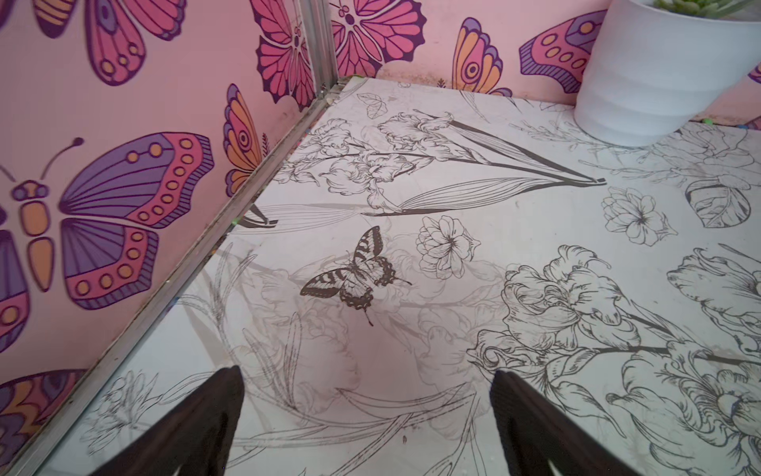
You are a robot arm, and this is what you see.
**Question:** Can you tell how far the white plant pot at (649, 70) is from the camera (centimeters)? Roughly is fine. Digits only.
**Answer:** 24

